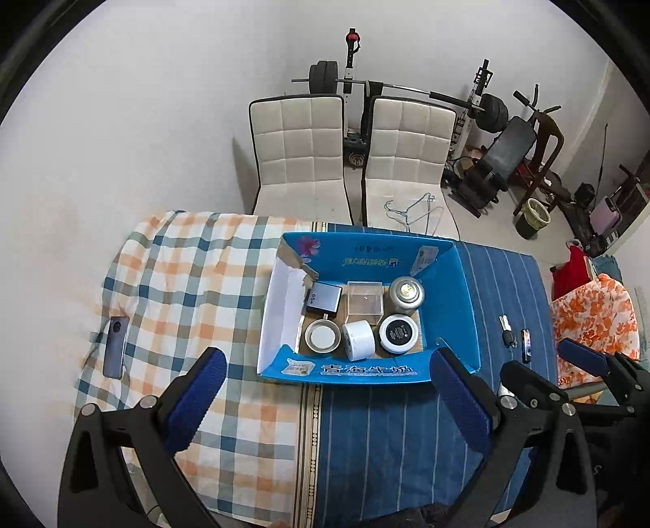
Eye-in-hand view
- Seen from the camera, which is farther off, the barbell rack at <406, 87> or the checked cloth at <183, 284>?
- The barbell rack.
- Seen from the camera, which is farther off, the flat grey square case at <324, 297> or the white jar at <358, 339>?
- The flat grey square case.
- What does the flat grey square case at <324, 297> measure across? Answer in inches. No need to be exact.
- 2 inches.
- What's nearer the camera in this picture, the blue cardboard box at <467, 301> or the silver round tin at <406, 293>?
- The blue cardboard box.
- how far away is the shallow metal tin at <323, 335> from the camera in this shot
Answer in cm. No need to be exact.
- 44 centimetres.
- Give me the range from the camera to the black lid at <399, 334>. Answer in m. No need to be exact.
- 0.43 metres.
